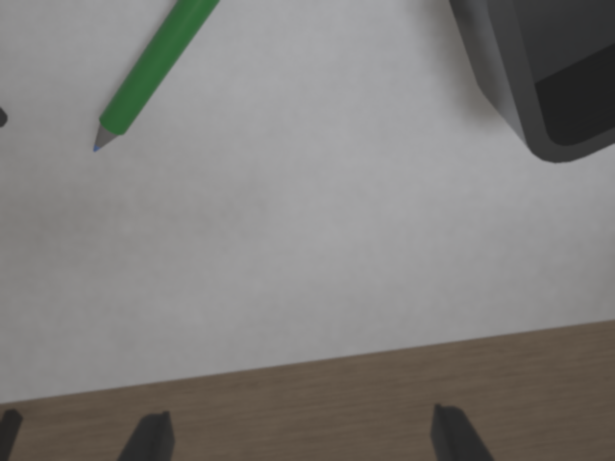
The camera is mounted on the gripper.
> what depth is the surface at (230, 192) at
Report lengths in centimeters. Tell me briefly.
Roughly 25.4 cm.
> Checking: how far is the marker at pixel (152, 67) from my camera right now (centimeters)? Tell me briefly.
Roughly 19.7 cm.
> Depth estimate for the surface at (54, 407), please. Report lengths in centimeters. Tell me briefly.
It's 157.0 cm away.
